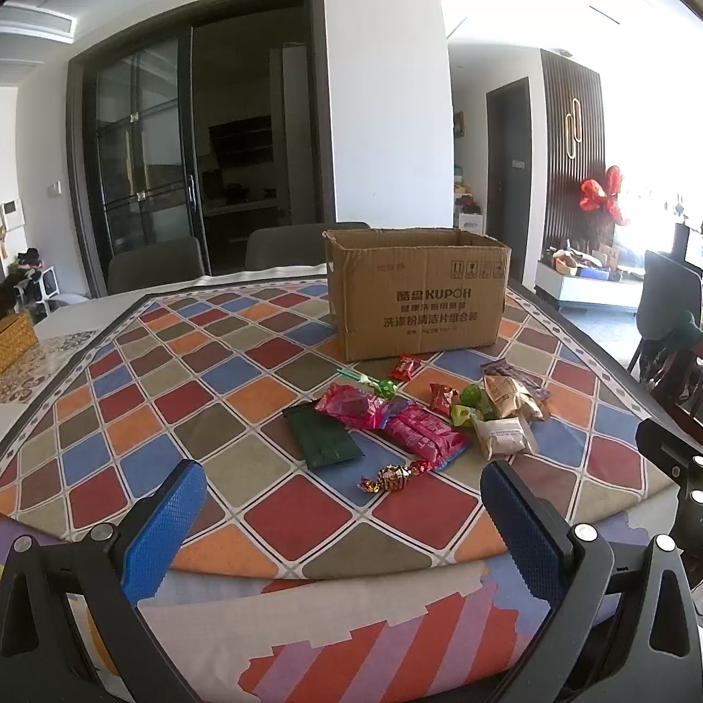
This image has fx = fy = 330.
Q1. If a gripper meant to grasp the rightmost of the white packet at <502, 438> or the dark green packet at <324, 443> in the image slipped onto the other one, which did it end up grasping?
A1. The dark green packet

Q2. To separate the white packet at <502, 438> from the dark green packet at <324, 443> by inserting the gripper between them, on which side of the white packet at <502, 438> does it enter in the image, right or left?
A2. Left

